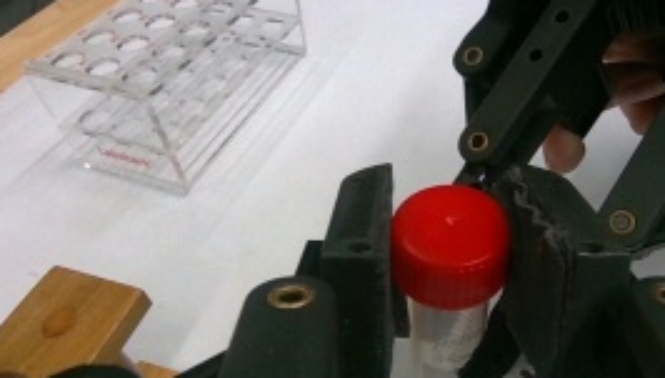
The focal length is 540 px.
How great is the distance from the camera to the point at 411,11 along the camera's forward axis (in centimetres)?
44.4

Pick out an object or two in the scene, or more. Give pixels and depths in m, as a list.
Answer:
- red cap (451,246): 0.084 m

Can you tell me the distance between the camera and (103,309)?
17.5cm

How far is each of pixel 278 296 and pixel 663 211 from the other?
0.076 metres

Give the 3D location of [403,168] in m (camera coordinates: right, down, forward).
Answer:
(0.043, -0.012, 0.322)

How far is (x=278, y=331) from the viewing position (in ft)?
0.209

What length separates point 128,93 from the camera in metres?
0.282

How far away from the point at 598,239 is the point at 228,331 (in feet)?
0.719

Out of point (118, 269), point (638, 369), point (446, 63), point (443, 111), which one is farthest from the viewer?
point (446, 63)

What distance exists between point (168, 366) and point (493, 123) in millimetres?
195

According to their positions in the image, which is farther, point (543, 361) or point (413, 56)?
point (413, 56)

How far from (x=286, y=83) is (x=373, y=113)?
7.3cm

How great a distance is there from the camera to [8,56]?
49.8 centimetres

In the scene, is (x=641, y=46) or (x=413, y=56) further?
(x=413, y=56)

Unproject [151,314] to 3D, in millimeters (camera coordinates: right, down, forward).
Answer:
(-87, 61, 275)

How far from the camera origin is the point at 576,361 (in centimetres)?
7.2

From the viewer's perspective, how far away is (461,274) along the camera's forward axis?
82 mm

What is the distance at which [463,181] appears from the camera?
13.2 cm
